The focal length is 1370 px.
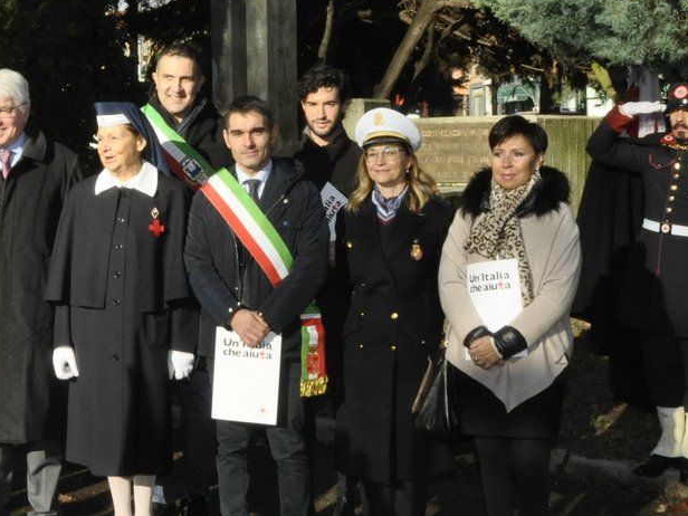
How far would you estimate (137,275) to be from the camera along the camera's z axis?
584 cm

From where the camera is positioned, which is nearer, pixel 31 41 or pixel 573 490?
pixel 573 490

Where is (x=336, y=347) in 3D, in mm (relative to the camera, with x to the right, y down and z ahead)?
(-40, 415, 6408)

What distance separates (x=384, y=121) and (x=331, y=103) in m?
1.14

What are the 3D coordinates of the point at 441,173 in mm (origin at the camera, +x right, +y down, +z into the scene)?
(892, -789, 12949)

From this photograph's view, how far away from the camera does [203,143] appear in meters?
6.96

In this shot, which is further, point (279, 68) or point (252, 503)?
point (279, 68)

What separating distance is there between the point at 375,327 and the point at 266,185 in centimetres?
76

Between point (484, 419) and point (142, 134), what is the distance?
1.89m

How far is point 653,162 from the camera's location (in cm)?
735

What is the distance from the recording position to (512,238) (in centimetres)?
561

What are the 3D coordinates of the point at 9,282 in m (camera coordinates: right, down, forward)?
(-1.50, 0.11, 6.01)

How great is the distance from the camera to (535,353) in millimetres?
5541

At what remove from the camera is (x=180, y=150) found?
677 centimetres

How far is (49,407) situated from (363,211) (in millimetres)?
1635

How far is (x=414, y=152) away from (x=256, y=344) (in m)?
1.08

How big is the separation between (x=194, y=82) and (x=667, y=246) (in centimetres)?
257

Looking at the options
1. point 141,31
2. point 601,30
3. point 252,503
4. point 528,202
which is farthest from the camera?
point 141,31

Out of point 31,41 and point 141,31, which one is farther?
point 141,31

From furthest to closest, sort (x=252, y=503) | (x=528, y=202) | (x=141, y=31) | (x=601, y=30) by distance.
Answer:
(x=141, y=31) > (x=601, y=30) > (x=252, y=503) > (x=528, y=202)

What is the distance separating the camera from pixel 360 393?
5.84 m

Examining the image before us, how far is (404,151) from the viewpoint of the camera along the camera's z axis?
587 centimetres

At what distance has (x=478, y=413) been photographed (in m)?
5.65
